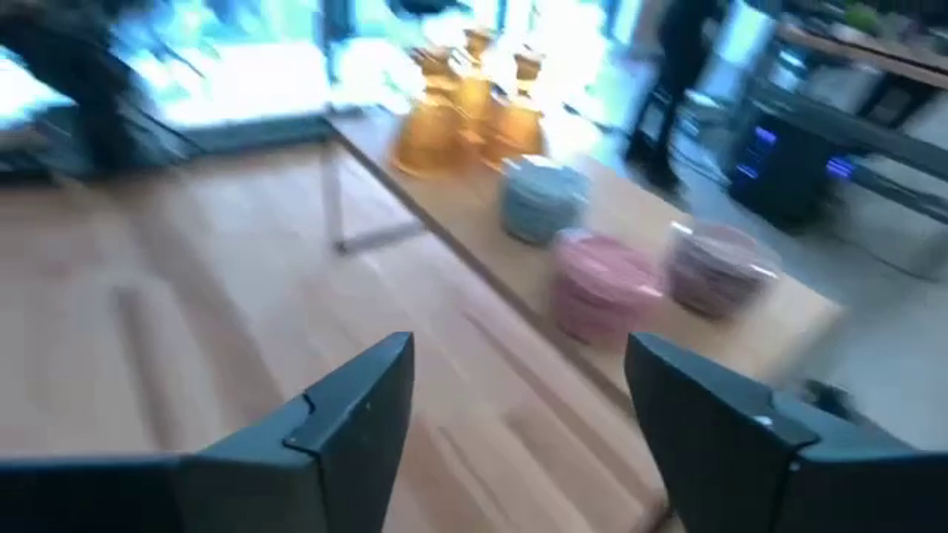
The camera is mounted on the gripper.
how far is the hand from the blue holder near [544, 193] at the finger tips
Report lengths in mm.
215 mm
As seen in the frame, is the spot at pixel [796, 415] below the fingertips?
yes
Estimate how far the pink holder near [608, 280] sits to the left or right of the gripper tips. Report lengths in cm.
right 5.3 cm
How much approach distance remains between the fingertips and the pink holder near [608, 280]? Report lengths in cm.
13.1 cm
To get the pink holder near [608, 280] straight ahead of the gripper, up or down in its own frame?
down
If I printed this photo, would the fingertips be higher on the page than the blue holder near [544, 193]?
no
